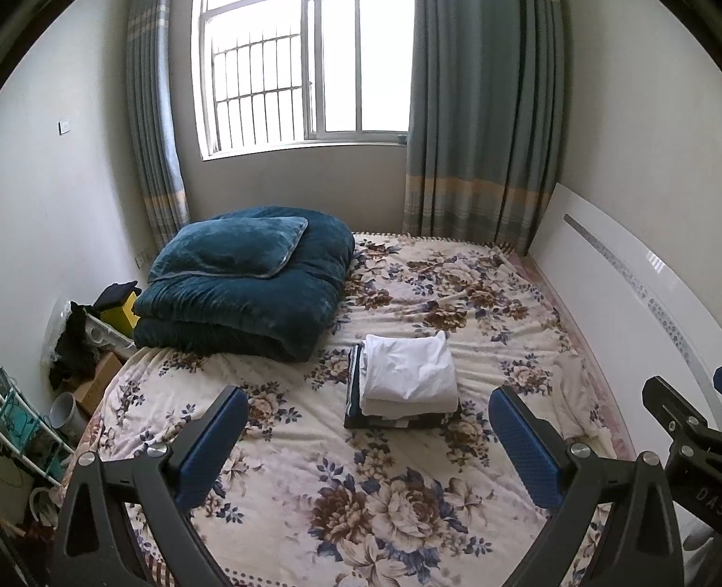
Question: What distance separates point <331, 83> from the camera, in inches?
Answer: The depth is 66.0 in.

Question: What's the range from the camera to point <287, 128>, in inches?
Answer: Close to 75.0 in.

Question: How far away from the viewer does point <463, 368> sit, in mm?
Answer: Depth: 805 mm.

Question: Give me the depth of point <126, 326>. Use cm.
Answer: Estimated at 141.1 cm.

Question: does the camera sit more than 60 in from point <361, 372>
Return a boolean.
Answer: false

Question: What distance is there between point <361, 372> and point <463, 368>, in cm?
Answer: Around 33.5 cm, point to point.

